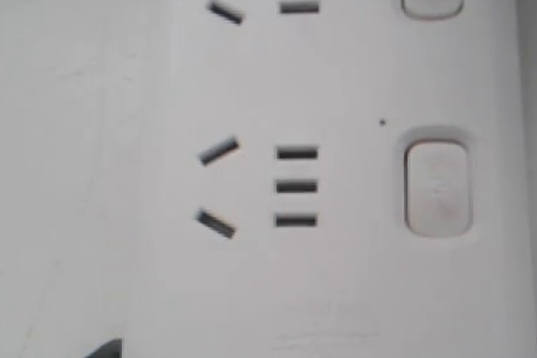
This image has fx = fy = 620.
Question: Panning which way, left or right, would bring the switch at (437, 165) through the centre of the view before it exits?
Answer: Right.

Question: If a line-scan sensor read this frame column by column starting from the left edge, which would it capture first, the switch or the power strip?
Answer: The power strip.

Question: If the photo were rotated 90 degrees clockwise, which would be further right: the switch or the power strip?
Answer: The switch.

